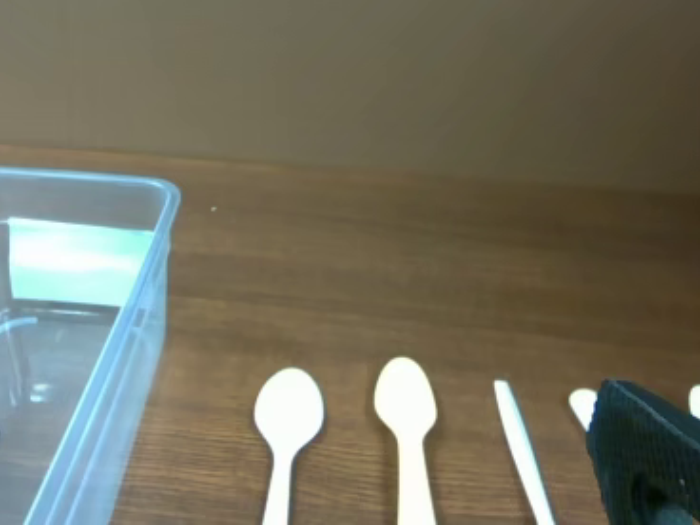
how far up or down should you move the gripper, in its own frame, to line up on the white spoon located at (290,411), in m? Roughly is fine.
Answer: Down 0.18 m.
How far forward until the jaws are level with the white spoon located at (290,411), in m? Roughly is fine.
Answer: Approx. 0.18 m.
